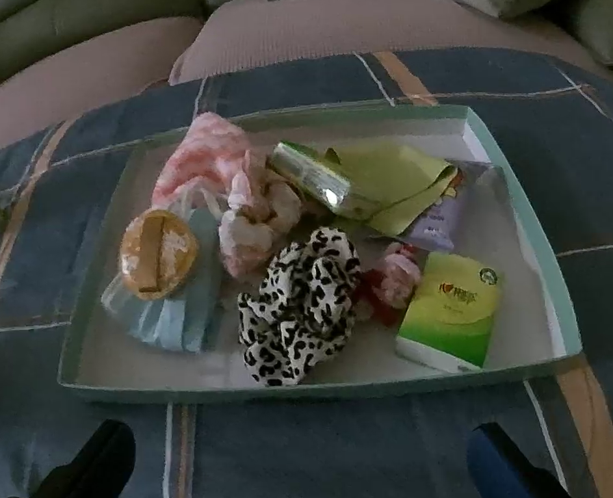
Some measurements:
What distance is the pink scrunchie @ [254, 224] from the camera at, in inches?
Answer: 8.9 inches.
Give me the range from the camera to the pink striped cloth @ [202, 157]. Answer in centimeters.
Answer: 26.7 centimeters.
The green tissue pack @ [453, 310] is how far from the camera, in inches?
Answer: 7.8 inches.
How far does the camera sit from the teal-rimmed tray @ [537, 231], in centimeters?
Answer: 22.6 centimeters.
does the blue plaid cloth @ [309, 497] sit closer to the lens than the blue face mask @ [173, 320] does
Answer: Yes.
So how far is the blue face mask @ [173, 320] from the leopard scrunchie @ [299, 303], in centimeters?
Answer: 7.6 centimeters.
